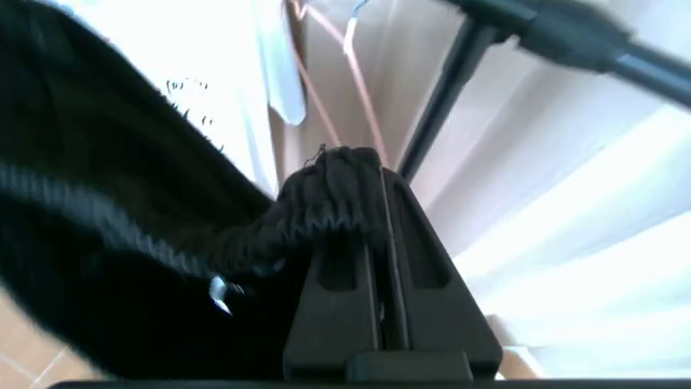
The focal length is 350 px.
As far as I can tell, the point at [463, 66] is 23.4 cm from the camera.
The point at [340, 125] and the point at [461, 74] differ in depth, and the closer of them is the point at [461, 74].
From where the picture was taken, the point at [519, 309] is about 92.8 cm away.
Depth-wise, the point at [577, 113] exceeds the point at [597, 19] by 26.3 cm.
The distance between the lens and the point at [447, 177] is 73.3 cm.
